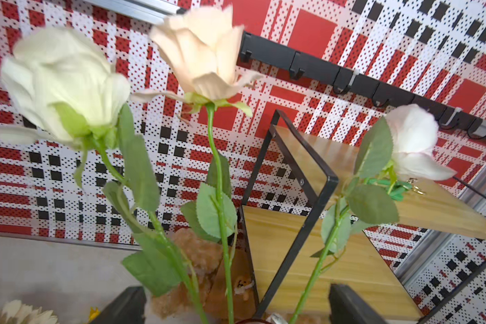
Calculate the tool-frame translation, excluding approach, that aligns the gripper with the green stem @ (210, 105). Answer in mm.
The gripper should go 19 mm left and 48 mm up.
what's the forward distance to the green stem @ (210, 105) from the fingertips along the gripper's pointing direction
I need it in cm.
11.0 cm or so.
